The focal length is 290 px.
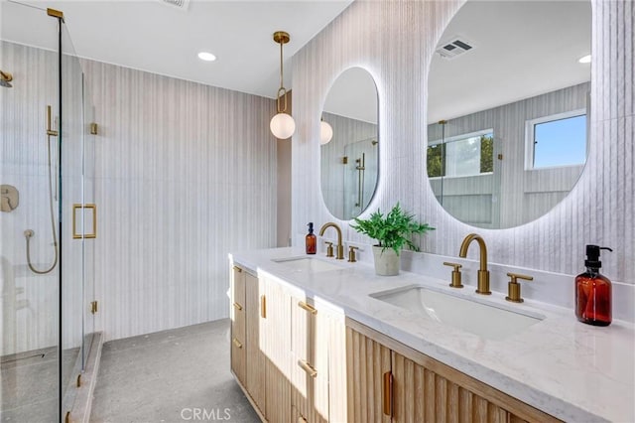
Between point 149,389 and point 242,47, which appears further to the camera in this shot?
point 242,47

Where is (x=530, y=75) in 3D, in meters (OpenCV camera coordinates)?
(0.79, -0.50, 1.07)

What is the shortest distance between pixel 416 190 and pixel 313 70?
4.65 ft

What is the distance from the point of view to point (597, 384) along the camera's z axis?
518 mm

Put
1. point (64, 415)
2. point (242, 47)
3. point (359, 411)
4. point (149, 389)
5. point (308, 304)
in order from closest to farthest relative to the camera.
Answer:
point (359, 411), point (308, 304), point (64, 415), point (149, 389), point (242, 47)

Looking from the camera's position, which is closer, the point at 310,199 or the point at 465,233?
the point at 465,233

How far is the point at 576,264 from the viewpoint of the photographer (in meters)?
0.93

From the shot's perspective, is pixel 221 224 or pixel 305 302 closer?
pixel 305 302

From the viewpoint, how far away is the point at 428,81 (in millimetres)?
1404

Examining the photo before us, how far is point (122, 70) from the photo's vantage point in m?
2.69

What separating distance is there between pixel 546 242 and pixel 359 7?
1.70m

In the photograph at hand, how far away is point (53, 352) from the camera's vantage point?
1585 mm

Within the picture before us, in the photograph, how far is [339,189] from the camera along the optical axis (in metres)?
2.03

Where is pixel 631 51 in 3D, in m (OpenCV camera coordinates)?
(0.92, -0.47, 0.84)

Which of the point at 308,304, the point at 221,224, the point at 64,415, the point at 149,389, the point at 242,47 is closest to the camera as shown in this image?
the point at 308,304

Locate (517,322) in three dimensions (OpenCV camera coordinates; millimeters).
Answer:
(652, 361, 937)

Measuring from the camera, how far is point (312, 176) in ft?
7.53

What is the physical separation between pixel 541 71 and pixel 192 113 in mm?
2962

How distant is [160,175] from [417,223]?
2.57 m

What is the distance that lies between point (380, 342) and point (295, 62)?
2429 millimetres

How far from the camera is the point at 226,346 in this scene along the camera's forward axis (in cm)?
259

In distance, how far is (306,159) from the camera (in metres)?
2.37

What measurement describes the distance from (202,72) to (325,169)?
1740 millimetres
